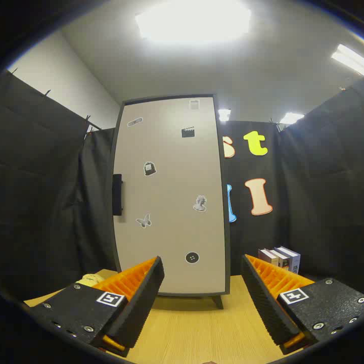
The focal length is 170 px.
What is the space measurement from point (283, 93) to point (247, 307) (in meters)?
3.079

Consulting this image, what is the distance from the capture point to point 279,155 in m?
1.162

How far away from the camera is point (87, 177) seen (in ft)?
4.445

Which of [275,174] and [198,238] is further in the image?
[275,174]

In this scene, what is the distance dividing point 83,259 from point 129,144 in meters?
1.238

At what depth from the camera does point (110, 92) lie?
2.235m

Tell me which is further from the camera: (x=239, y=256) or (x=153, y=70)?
(x=153, y=70)

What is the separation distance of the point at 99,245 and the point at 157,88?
8.359ft

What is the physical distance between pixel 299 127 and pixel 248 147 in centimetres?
50.9

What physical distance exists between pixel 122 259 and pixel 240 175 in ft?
3.750

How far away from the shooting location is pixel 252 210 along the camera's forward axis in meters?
1.211

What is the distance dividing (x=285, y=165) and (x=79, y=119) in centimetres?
201.2

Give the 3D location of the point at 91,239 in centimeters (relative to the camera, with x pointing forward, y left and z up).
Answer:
(115.4, 77.3, -52.6)

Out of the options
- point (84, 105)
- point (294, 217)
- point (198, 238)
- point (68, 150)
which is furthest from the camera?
point (84, 105)

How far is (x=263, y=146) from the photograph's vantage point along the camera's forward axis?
1299 mm

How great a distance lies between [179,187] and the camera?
489 millimetres

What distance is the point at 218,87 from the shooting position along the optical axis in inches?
85.10

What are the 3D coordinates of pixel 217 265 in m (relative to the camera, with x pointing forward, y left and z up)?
(0.431, -0.101, -0.287)

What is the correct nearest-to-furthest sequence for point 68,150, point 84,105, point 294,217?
point 294,217 < point 68,150 < point 84,105

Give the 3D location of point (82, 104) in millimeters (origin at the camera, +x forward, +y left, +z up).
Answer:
(1627, 1340, 1160)

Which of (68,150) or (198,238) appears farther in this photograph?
(68,150)

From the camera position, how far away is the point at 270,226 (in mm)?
1118

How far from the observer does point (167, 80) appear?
2.058 meters
